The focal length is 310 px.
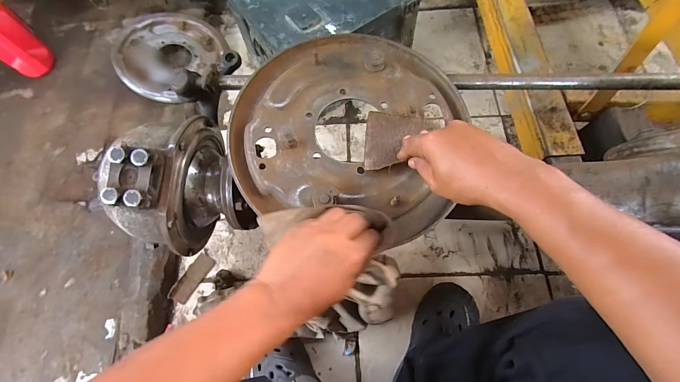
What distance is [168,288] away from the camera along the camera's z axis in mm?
684

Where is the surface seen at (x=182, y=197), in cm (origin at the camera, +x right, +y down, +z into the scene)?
(-20.0, 0.8, 39.6)

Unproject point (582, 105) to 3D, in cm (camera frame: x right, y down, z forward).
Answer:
(48.4, -17.1, 62.2)

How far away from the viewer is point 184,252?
42.8 centimetres

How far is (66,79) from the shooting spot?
0.878 meters

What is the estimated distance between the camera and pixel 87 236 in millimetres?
730

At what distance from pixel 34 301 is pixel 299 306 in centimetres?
77.3

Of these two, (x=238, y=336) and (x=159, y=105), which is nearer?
(x=238, y=336)

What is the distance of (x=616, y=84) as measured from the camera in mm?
415

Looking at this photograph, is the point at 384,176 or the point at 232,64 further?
the point at 232,64

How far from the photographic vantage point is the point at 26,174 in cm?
79.3

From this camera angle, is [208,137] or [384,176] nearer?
[384,176]

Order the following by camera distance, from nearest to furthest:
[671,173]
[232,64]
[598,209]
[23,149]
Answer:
1. [598,209]
2. [671,173]
3. [232,64]
4. [23,149]

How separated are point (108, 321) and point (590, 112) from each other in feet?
3.556

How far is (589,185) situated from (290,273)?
0.357m

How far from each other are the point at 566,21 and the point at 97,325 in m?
1.396

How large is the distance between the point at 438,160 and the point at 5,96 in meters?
1.185

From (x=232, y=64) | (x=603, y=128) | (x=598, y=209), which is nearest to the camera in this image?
(x=598, y=209)

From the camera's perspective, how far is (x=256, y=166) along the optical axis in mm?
377

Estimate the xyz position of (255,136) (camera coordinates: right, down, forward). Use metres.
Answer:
(-0.105, -0.068, 0.387)

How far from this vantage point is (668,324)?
186 millimetres

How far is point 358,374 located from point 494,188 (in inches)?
20.24

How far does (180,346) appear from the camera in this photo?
0.220 m
